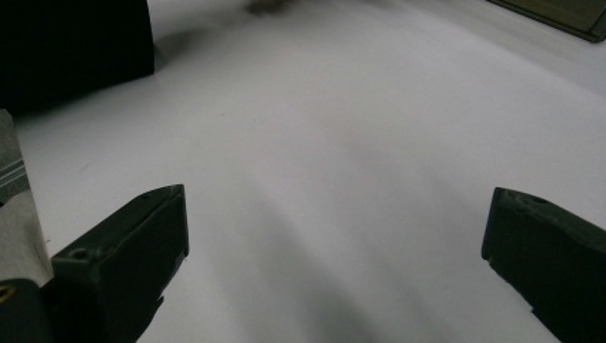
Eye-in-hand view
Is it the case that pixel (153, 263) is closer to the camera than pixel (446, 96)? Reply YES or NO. YES.
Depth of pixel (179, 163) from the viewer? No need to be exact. It's about 0.19 meters away.
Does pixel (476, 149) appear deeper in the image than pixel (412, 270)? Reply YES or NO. YES.
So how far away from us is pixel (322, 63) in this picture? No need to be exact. Looks like 0.21 meters.
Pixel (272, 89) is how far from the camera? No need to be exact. It's roughly 0.21 meters from the lens.
